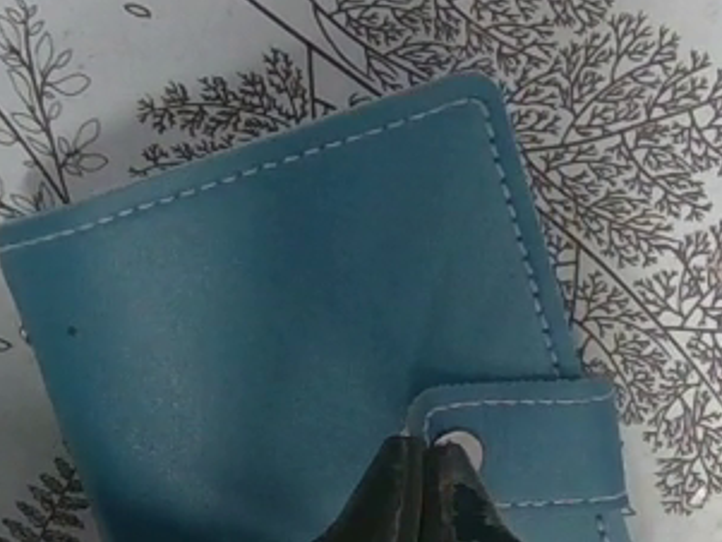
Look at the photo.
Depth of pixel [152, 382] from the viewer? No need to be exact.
16cm from the camera.

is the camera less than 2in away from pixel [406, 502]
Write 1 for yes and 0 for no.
0

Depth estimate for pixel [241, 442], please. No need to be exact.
I'd estimate 16cm.

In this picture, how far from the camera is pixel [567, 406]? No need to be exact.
That's 15cm.

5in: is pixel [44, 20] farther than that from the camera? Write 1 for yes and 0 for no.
1

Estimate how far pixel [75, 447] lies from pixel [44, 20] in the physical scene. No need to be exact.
6cm or so.

